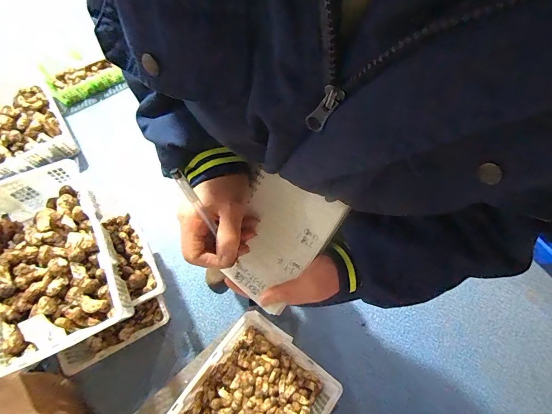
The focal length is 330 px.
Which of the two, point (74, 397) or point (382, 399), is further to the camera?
point (382, 399)

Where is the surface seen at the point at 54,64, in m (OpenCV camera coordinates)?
(-0.964, -0.621, 1.449)

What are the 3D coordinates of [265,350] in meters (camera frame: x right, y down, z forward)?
(-0.034, 0.449, 1.039)

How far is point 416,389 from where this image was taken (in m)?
1.191

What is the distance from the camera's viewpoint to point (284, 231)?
378 mm

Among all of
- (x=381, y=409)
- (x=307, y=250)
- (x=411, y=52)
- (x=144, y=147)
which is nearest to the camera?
(x=411, y=52)

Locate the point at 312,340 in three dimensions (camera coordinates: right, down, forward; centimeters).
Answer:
(13.3, 48.4, 119.8)

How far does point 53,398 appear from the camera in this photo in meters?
0.998

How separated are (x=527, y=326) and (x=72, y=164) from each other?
5.581 feet

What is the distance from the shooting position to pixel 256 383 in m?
1.001

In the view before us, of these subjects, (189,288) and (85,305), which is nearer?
(85,305)

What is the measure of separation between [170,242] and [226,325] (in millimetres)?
403

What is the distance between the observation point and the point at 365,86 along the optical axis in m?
0.160

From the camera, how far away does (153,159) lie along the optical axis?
1.531 meters

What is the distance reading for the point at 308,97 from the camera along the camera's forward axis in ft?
0.592

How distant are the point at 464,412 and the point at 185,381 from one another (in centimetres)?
98.4

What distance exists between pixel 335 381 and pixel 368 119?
36.52 inches

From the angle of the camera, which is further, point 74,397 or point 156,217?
point 156,217

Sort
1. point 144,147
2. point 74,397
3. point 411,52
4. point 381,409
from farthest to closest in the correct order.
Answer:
1. point 144,147
2. point 381,409
3. point 74,397
4. point 411,52

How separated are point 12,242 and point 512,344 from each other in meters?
1.737

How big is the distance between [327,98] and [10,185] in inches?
41.19

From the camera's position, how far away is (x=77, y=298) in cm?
86.9

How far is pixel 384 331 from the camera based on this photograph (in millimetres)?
1245
